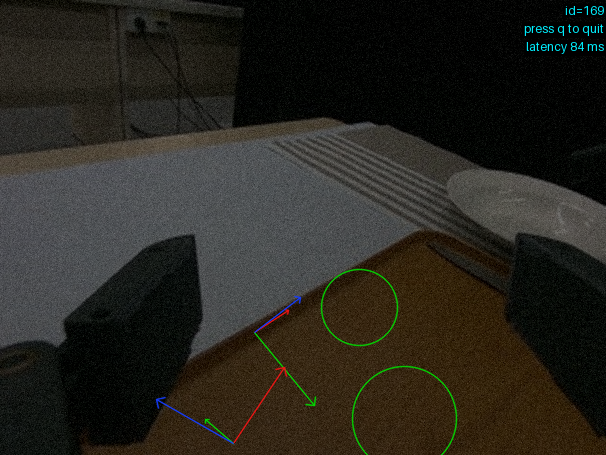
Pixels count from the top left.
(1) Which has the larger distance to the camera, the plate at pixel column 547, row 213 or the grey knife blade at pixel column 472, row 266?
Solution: The plate
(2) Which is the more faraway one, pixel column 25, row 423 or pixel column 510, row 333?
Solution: Pixel column 510, row 333
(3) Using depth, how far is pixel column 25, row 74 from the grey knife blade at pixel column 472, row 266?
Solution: About 148.1 centimeters
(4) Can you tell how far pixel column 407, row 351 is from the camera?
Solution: About 27.5 centimeters
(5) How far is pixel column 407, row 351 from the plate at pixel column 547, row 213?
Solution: About 31.8 centimeters
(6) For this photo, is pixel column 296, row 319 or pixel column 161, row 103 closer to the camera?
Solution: Pixel column 296, row 319
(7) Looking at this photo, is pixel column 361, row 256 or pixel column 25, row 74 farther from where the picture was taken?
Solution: Pixel column 25, row 74
